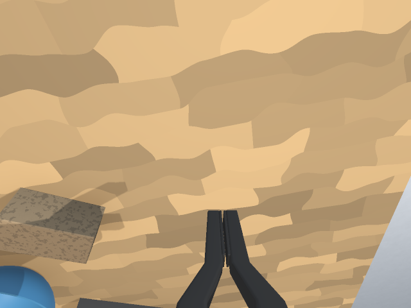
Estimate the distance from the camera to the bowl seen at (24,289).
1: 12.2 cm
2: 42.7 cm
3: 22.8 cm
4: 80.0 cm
3
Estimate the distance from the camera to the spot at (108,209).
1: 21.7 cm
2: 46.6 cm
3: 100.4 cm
1
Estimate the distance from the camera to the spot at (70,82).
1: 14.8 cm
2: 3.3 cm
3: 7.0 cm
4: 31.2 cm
1
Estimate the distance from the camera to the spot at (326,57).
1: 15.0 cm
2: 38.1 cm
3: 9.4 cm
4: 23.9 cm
1
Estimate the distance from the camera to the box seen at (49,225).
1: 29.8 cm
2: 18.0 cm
2
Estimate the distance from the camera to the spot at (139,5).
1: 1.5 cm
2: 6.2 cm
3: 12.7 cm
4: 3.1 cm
3
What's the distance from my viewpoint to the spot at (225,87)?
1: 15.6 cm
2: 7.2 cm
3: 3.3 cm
1
